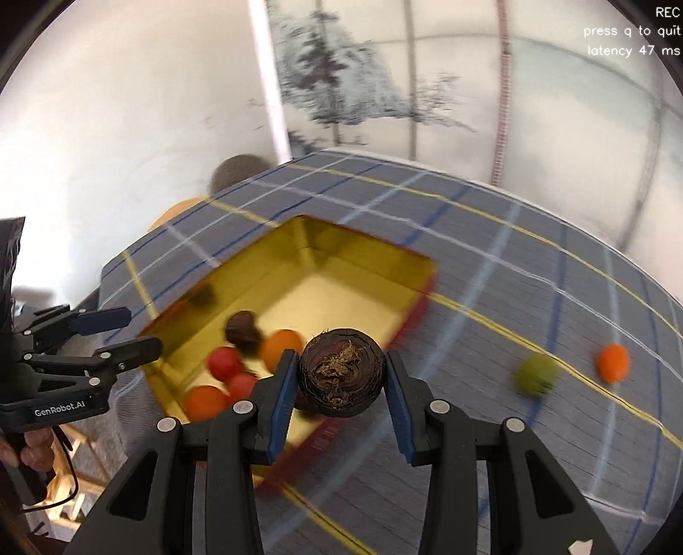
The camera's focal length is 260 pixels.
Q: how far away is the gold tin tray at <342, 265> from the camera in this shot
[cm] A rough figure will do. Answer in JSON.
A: {"value_cm": 30}
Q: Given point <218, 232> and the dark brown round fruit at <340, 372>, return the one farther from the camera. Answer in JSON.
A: {"value": "point <218, 232>"}
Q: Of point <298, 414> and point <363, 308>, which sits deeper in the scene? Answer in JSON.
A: {"value": "point <363, 308>"}
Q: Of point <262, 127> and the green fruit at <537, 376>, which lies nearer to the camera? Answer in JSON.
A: {"value": "green fruit at <537, 376>"}
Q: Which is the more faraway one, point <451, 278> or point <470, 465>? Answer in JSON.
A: {"value": "point <451, 278>"}
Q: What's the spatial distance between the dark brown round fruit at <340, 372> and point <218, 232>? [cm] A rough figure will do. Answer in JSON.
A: {"value_cm": 38}
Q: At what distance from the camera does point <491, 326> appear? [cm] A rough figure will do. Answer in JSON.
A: {"value_cm": 22}
